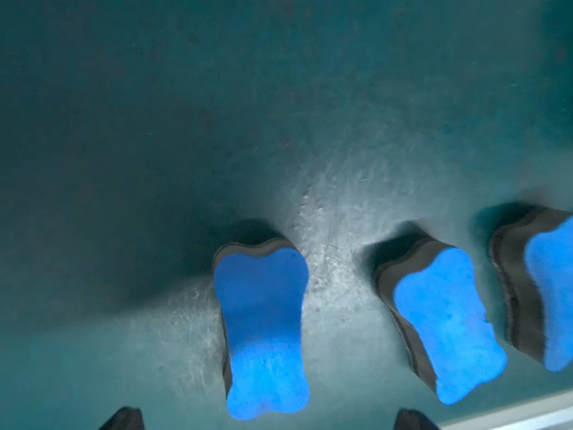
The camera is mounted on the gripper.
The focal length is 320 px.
(1) Distance from the end of the fingers to the blue eraser, please. (Unit: mm) No need to be exact. Number only.
Solution: 40
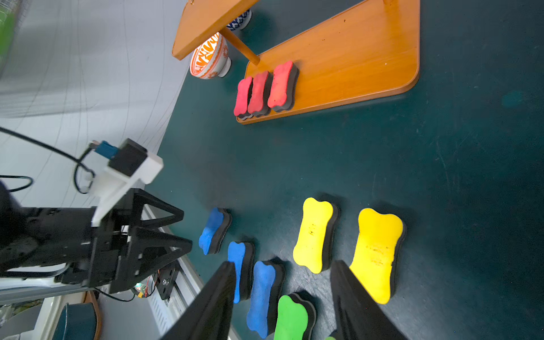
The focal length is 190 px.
(2) Distance from the end of the fingers to the yellow eraser located at x=376, y=252, please. (Unit: mm) No need to be exact. Number only.
Solution: 117
